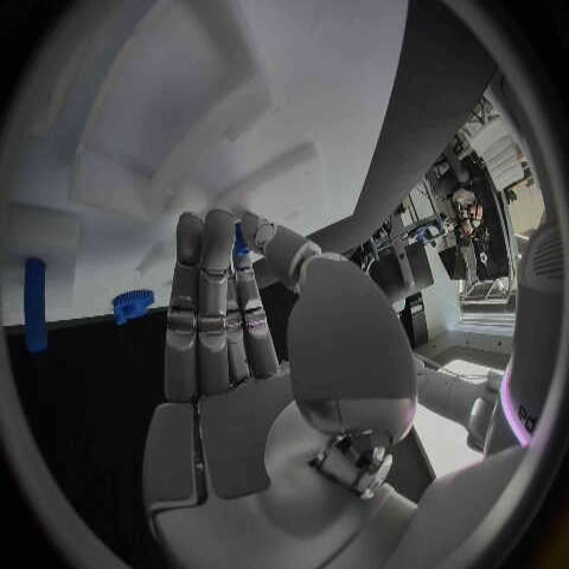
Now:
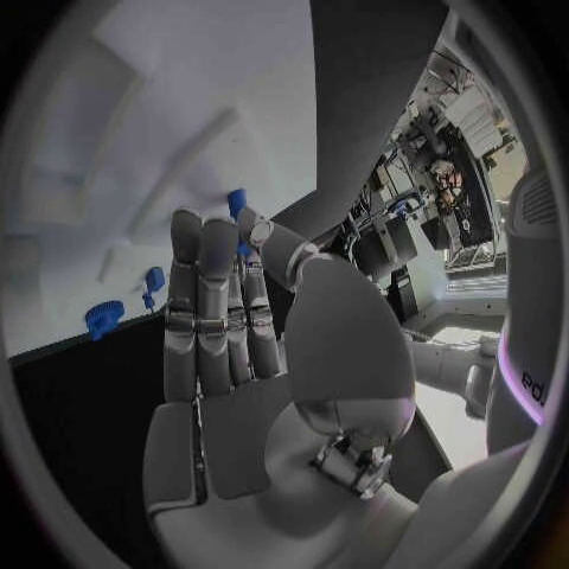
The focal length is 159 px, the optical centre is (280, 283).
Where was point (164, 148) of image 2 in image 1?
[244, 163]
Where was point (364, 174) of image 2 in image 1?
[395, 204]
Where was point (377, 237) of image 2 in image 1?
[395, 261]
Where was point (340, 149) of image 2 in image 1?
[380, 184]
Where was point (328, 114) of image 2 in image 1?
[379, 155]
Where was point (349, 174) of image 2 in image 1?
[381, 204]
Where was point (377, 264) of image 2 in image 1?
[393, 288]
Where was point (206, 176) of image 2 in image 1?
[271, 195]
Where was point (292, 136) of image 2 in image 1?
[348, 172]
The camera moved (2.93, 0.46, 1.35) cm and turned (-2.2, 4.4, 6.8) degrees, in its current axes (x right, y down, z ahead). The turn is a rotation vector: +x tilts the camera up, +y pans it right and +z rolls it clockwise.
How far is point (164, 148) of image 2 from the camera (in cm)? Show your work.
Match in image 1: (244, 163)
Lens distortion: too large to triangulate
Depth by eye: about 5.8 cm
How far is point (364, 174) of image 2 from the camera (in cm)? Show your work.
Match in image 1: (395, 204)
Lens distortion: too large to triangulate
Depth by eye: about 24.1 cm
